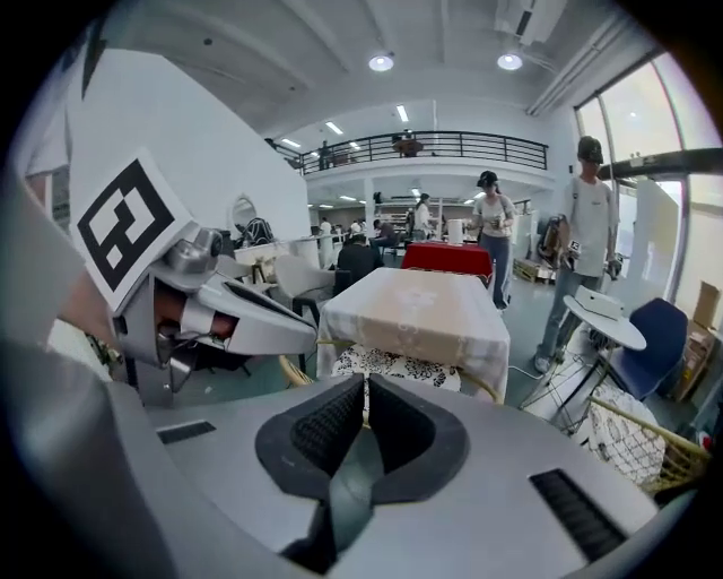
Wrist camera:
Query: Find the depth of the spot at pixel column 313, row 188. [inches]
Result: Approximately 184.3 in
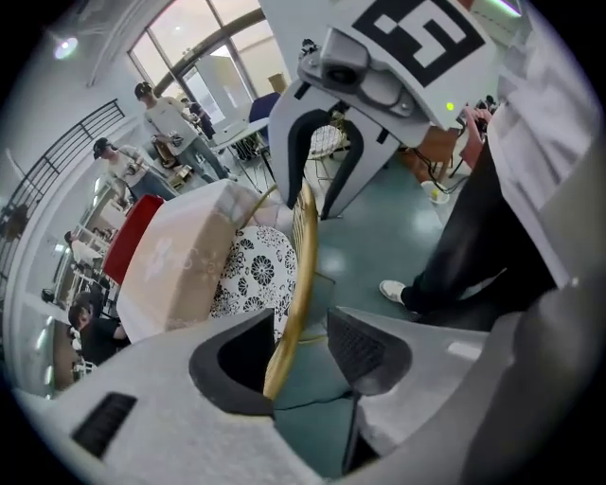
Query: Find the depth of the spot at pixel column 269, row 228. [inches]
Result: Approximately 18.3 in
